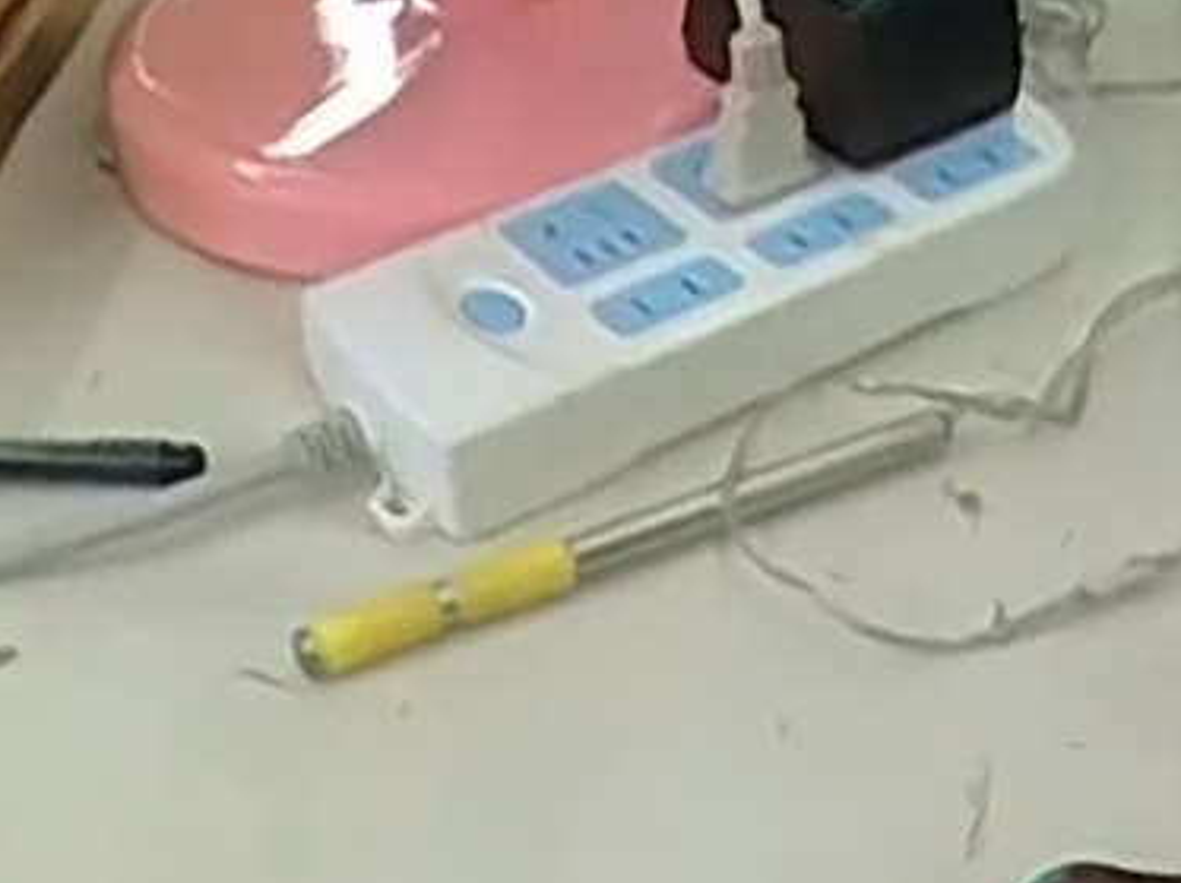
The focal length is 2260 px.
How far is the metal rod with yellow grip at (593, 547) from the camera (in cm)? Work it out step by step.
Endpoints: (294, 659), (953, 423)
Physical span ≈ 14.8 cm
Span in pixels = √((953 − 294)² + (659 − 423)²) = 700 px
Depth = focal length × physical span ÷ span in pixels = 2260 × 14.8 ÷ 700 = 47.8 cm
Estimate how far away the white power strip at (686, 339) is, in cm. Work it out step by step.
Endpoints: (359, 426), (1073, 136)
Physical span ≈ 18.1 cm
Span in pixels = √((1073 − 359)² + (426 − 136)²) = 771 px
Depth = focal length × physical span ÷ span in pixels = 2260 × 18.1 ÷ 771 = 53.1 cm
